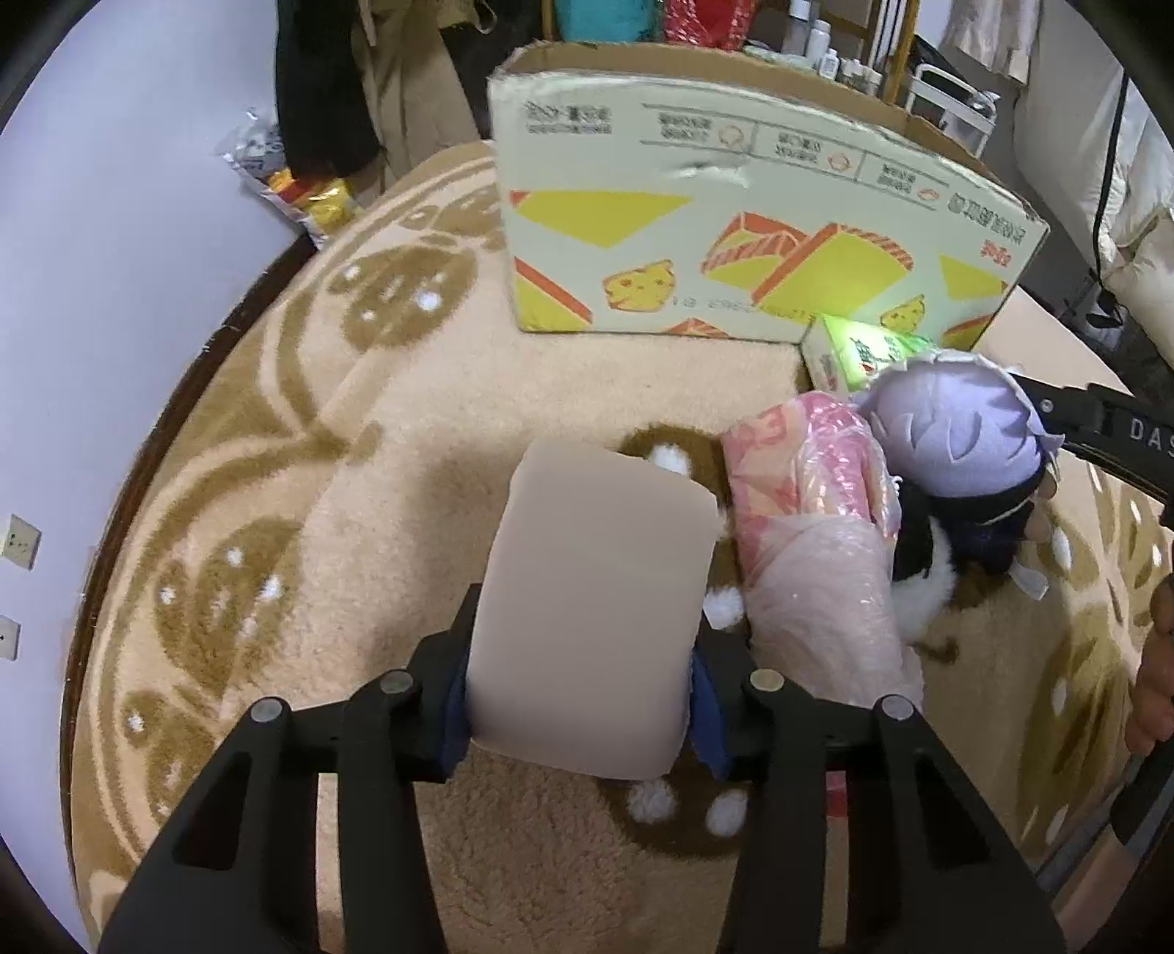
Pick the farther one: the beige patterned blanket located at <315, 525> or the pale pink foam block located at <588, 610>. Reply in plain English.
Of the beige patterned blanket located at <315, 525> and the pale pink foam block located at <588, 610>, the camera is farther from the beige patterned blanket.
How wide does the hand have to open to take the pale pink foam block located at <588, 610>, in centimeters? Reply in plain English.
To grasp the pale pink foam block located at <588, 610>, the gripper must open about 4.6 centimeters.
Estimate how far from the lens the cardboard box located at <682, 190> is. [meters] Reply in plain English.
The range from the camera to the cardboard box located at <682, 190> is 0.127 meters.
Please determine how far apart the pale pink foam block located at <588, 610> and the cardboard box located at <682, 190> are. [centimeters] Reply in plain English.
From the pale pink foam block located at <588, 610> to the cardboard box located at <682, 190> it is 13.3 centimeters.
